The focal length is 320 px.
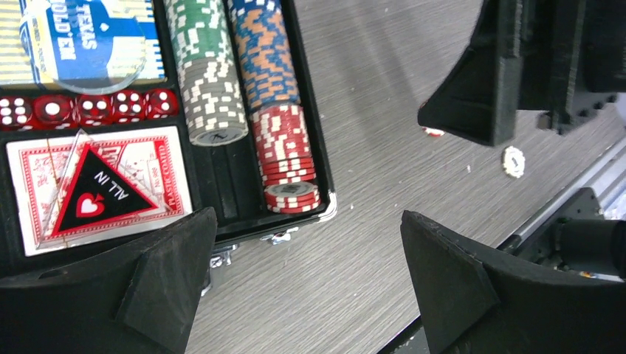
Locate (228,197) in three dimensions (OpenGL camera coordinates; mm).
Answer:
(-64, -15, -241)

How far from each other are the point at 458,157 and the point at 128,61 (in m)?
0.32

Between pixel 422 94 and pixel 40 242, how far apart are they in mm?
341

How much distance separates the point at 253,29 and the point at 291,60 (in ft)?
0.13

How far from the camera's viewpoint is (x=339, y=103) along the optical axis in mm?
299

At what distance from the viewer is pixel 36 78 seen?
0.604 feet

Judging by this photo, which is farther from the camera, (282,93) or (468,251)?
(282,93)

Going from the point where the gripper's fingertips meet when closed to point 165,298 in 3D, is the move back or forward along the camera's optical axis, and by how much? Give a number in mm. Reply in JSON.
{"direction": "back", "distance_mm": 50}

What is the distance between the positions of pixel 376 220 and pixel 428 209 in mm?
65

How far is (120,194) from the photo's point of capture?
19.2cm

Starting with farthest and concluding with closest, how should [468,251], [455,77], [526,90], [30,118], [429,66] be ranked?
[429,66] > [526,90] > [455,77] > [30,118] > [468,251]

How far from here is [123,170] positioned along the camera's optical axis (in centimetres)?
19.5

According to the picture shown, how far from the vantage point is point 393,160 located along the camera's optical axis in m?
0.32

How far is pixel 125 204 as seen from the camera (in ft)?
0.63

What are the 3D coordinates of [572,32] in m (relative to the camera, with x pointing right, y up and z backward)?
(0.134, 0.075, -0.164)

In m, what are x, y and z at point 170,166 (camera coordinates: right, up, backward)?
(-0.094, 0.008, -0.211)

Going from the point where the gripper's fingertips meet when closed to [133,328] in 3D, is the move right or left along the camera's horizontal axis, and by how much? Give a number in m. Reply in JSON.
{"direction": "left", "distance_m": 0.043}

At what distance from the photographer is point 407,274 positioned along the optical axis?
310mm

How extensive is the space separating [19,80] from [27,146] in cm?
3.8

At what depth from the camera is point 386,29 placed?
1.089ft

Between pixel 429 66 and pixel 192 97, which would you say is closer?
pixel 192 97

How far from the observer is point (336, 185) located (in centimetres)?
28.8

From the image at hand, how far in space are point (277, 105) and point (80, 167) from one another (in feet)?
0.41

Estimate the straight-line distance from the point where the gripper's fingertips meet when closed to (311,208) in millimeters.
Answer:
77

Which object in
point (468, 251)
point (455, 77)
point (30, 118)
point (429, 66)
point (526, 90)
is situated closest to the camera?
point (468, 251)

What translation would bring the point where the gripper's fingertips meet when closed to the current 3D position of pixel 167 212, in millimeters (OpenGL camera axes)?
(-91, -4, -57)
